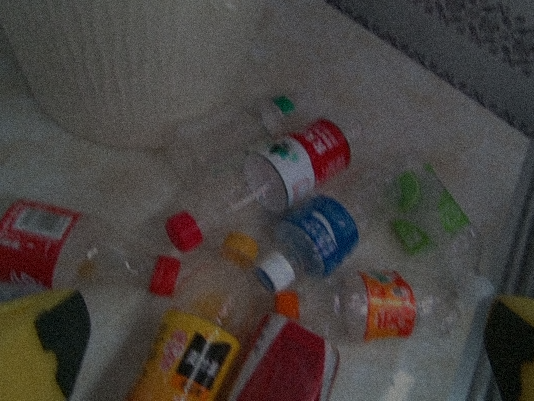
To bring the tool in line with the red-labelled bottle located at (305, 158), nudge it right.
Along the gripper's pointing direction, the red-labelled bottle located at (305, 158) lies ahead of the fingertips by 0.270 metres.
